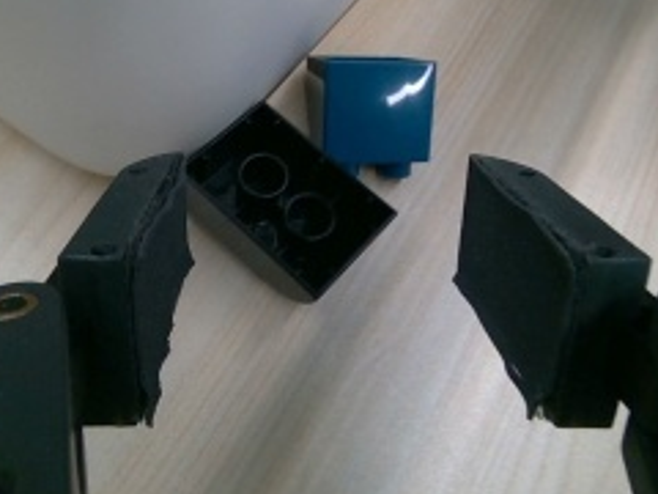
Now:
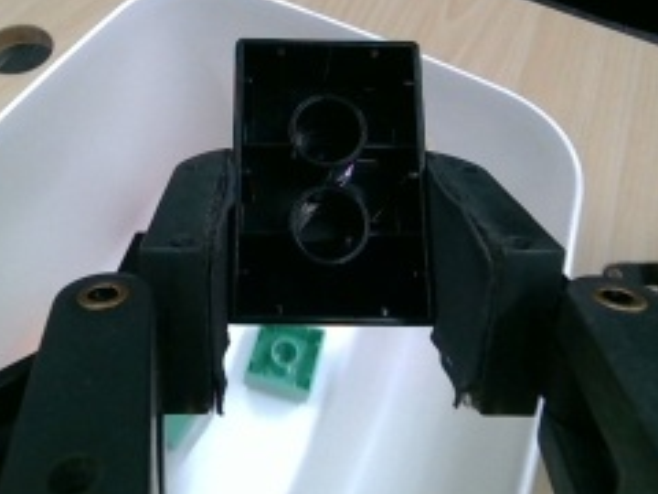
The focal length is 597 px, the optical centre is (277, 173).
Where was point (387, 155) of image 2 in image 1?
moved
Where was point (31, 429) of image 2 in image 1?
on the gripper
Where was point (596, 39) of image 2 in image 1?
out of view
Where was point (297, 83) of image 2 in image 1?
moved
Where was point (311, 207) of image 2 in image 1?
moved
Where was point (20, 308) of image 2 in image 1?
out of view
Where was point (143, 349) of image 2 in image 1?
on the gripper
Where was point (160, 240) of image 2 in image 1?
on the gripper
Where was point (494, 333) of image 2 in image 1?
on the gripper
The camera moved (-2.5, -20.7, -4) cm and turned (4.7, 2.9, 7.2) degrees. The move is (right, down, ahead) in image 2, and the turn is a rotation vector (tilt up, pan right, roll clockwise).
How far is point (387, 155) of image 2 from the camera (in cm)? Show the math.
Match in image 1: it moved, so can't triangulate
Estimated depth ≈ 11.1 cm
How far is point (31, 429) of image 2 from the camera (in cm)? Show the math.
Match in image 1: it moves with the camera, so can't triangulate
Estimated depth ≈ 5.1 cm
